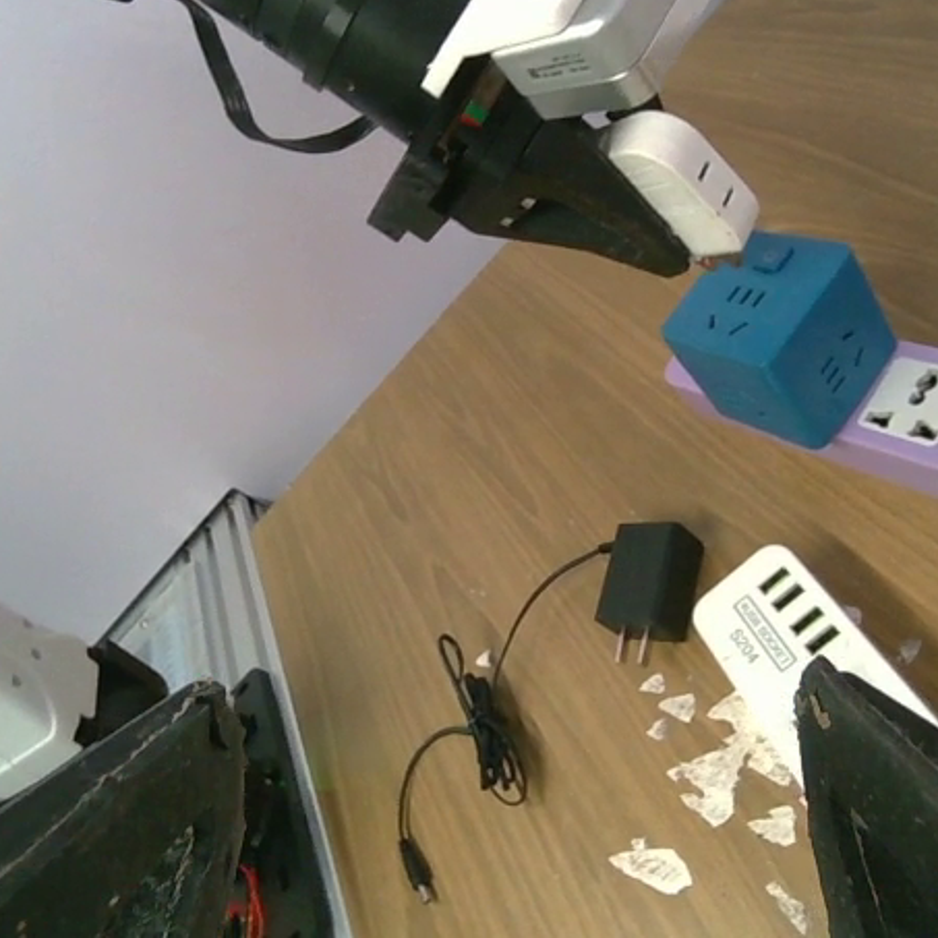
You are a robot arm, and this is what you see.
1. Would the adapter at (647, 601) be cut away before the middle if you cropped the photo bit by bit from its right side? Return JSON.
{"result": "yes"}
2. Would it be wrong to say the adapter is in the left half of the picture? Return JSON.
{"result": "yes"}
3. Is the statement 'the white power strip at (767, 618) is to the left of the gripper, as the camera sees it' false or true? Return JSON.
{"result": "false"}
